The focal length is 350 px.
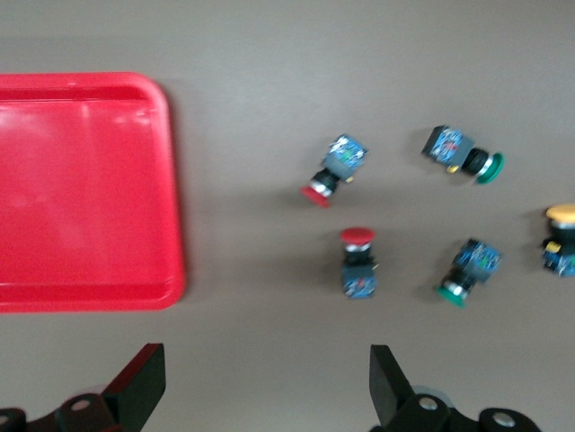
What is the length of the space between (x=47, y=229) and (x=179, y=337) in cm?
20.8

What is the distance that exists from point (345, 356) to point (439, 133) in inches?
11.73

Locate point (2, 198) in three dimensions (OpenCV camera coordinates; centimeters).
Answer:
(-34.1, -2.5, 40.9)

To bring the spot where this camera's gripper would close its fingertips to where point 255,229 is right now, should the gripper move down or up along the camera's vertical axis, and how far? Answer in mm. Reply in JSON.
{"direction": "up", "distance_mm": 50}

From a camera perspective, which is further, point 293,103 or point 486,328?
point 486,328

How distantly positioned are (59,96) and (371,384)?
42.1cm

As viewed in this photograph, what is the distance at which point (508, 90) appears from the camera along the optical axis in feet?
1.262

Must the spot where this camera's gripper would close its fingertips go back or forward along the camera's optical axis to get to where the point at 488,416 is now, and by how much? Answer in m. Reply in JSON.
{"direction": "back", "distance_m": 0.067}

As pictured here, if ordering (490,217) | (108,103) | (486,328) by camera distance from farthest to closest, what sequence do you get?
(486,328) → (490,217) → (108,103)

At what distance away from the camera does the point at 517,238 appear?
1.385 ft

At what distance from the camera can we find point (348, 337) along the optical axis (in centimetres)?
45.0

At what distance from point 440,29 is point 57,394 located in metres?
0.656

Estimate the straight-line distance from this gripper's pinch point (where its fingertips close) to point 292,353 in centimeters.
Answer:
31.1

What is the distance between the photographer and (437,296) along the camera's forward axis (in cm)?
43.9

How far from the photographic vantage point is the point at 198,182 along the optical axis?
0.405 m

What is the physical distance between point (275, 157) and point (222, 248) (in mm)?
128

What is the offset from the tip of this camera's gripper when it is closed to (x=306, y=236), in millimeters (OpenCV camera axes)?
(30, -43, 258)

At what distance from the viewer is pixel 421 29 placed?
371 millimetres

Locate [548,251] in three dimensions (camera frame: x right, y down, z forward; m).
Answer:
(0.308, 0.038, 0.411)

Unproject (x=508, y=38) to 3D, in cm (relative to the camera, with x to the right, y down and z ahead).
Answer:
(23.5, -19.6, 37.3)

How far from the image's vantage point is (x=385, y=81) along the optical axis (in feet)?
1.255

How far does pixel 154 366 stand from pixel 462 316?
415 mm

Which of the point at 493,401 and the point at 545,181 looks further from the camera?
the point at 493,401

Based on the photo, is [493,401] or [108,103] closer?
[108,103]

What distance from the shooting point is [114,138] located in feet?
1.292

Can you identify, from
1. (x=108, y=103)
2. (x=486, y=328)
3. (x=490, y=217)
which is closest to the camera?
(x=108, y=103)

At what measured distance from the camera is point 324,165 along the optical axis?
37.7 cm
